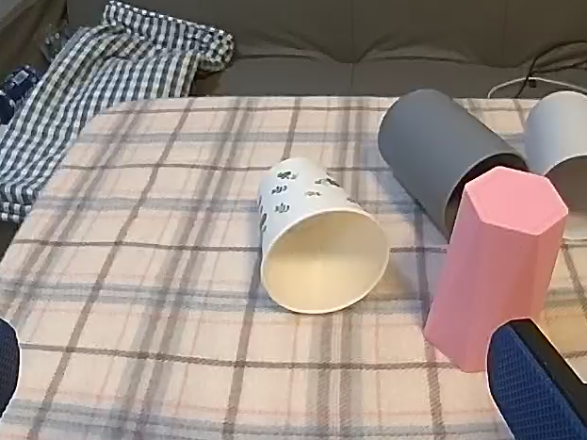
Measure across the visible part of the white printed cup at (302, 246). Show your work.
Actual size ≈ 6.8 cm
Endpoints: (263, 285), (350, 200)
Size in pixels = sqrt((350 - 263)^2 + (285 - 200)^2) = 122 px
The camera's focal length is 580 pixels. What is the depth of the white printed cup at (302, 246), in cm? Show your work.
Distance from the camera = focal length * actual size / size in pixels = 580 * 6.8 / 122 = 32.3 cm
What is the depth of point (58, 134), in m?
0.839
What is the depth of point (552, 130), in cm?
36.3
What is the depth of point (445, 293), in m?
0.285
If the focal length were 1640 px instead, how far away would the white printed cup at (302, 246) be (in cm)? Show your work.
Distance from the camera = focal length * actual size / size in pixels = 1640 * 6.8 / 122 = 91.4 cm
